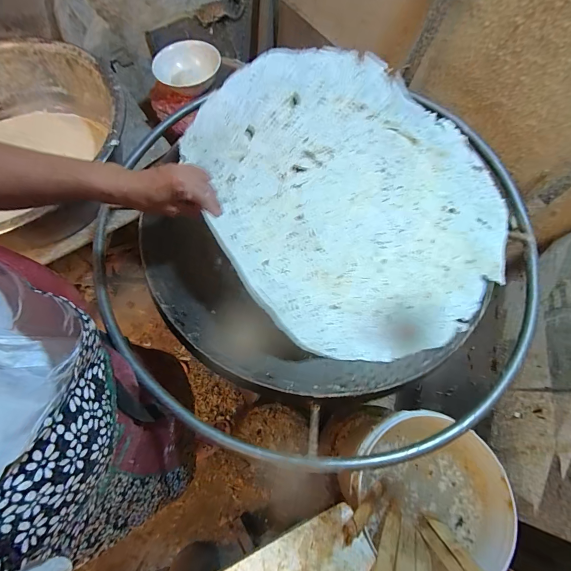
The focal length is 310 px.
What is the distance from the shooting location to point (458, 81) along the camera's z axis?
0.756 meters

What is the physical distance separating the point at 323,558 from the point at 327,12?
1.498 metres

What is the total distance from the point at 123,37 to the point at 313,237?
3.179ft

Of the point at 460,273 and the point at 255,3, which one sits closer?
the point at 460,273

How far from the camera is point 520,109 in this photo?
2.231 ft

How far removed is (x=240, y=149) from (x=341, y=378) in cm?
44.3

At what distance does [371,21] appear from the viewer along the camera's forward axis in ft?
3.472

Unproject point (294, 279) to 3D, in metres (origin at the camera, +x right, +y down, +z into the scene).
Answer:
(0.014, -0.009, 0.508)

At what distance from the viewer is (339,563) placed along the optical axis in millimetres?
521

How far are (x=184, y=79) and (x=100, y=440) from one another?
0.973 meters

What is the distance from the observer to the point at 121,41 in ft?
3.196

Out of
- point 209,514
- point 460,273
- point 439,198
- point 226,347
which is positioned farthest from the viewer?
point 209,514

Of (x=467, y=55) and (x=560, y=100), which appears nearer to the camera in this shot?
(x=560, y=100)

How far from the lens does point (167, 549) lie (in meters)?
1.042

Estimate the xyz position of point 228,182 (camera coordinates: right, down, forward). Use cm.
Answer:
(-9.9, -18.0, 54.9)

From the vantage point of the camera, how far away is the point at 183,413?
1.531 feet

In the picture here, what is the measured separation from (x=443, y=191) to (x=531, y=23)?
1.143 ft

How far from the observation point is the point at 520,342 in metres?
0.530

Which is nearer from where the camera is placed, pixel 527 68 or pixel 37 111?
pixel 527 68

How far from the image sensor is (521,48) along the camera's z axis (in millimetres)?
626

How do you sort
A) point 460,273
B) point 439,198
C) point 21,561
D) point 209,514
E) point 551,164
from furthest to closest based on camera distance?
point 209,514, point 551,164, point 439,198, point 460,273, point 21,561

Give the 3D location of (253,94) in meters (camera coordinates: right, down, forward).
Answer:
(-0.062, -0.366, 0.601)

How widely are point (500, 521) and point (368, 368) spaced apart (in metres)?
0.492
